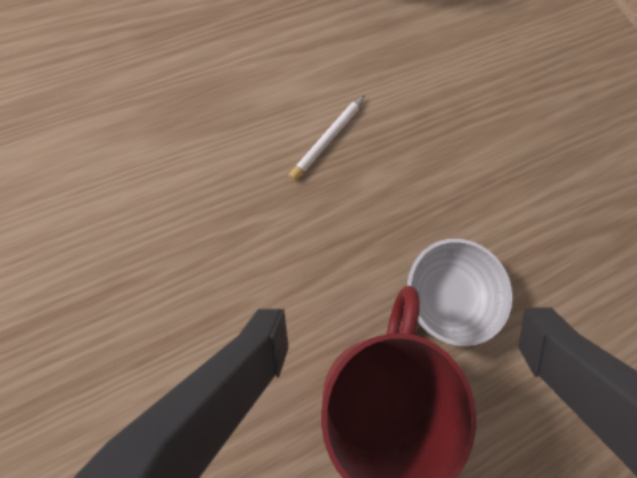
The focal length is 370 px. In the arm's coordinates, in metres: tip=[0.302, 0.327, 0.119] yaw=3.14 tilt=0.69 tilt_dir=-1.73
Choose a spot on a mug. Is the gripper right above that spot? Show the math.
Mug: at (398, 404)
Spot straight below the gripper: (375, 336)
Gap right in the image ≈ 0.030 m
Gap up in the image ≈ -0.048 m
Image right, in the arm's axes = (cos(yaw), sin(yaw)) = (cos(3.14), sin(3.14)) = (-1.000, 0.002)
Image up, in the arm's axes = (-sin(yaw), cos(yaw)) = (-0.002, -1.000)
Move = gap right * image right + gap up * image up = 0.030 * (-1.000, 0.002) + (-0.048) * (-0.002, -1.000) = (-0.030, 0.048) m
Goal = tip + move = (0.302, 0.327) + (-0.030, 0.048) = (0.272, 0.375) m
Distance to move = sqrt((-0.030)^2 + 0.048^2) = 0.057 m
Lined up (within 0.02 m)? 0.057 >= 0.02, so no
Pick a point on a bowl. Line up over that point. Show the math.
Bowl: at (461, 292)
Spot straight below the gripper: (375, 336)
Gap right in the image ≈ 0.088 m
Gap up in the image ≈ 0.041 m
Image right, in the arm's axes = (cos(yaw), sin(yaw)) = (cos(3.14), sin(3.14)) = (-1.000, 0.002)
Image up, in the arm's axes = (-sin(yaw), cos(yaw)) = (-0.002, -1.000)
Move = gap right * image right + gap up * image up = 0.088 * (-1.000, 0.002) + 0.041 * (-0.002, -1.000) = (-0.088, -0.041) m
Goal = tip + move = (0.302, 0.327) + (-0.088, -0.041) = (0.214, 0.286) m
Distance to move = sqrt((-0.088)^2 + (-0.041)^2) = 0.097 m
Lined up to begin with (within 0.02 m)? 0.097 >= 0.02, so no
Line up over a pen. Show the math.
Pen: at (325, 140)
Spot straight below the gripper: (375, 336)
Gap right in the image ≈ -0.033 m
Gap up in the image ≈ 0.182 m
Image right, in the arm's axes = (cos(yaw), sin(yaw)) = (cos(3.14), sin(3.14)) = (-1.000, 0.002)
Image up, in the arm's axes = (-sin(yaw), cos(yaw)) = (-0.002, -1.000)
Move = gap right * image right + gap up * image up = -0.033 * (-1.000, 0.002) + 0.182 * (-0.002, -1.000) = (0.033, -0.182) m
Goal = tip + move = (0.302, 0.327) + (0.033, -0.182) = (0.335, 0.145) m
Distance to move = sqrt(0.033^2 + (-0.182)^2) = 0.185 m
Lined up to begin with (within 0.02 m)? 0.185 >= 0.02, so no
